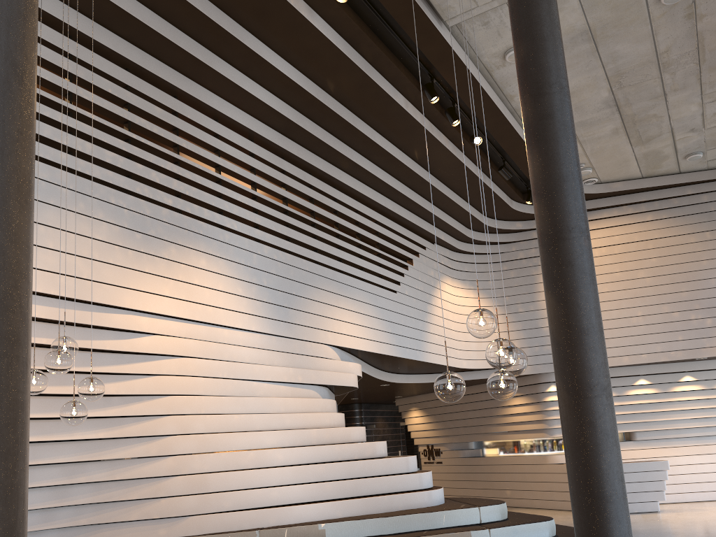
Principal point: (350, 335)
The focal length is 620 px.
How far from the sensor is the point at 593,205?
1194 cm

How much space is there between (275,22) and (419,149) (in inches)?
134

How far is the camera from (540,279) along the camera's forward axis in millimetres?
12303

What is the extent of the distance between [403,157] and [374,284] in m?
1.90

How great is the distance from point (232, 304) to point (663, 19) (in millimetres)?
5868

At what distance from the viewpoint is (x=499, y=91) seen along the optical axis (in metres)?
8.33

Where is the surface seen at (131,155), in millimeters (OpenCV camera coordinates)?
(-2001, -1636, 5614)

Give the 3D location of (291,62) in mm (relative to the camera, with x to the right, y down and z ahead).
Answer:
(-647, -2994, 6769)

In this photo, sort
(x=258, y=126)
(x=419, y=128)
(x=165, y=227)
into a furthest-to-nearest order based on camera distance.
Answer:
(x=419, y=128)
(x=258, y=126)
(x=165, y=227)

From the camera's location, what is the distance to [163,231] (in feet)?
18.9

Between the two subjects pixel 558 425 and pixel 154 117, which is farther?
pixel 558 425

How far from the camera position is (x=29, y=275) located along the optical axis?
79 cm

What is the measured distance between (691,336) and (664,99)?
4.56m

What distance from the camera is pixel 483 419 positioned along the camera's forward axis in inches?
551

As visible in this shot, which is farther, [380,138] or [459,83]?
[380,138]

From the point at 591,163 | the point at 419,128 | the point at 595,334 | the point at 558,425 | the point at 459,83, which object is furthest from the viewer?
the point at 558,425

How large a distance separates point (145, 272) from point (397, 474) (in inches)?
132

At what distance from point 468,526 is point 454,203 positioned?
6281 mm

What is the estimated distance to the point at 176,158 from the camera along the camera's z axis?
611cm

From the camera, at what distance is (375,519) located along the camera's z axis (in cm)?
583

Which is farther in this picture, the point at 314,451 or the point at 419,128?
the point at 419,128

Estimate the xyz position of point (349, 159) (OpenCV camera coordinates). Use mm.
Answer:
(-12, -2389, 8394)

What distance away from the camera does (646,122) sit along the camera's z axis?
372 inches
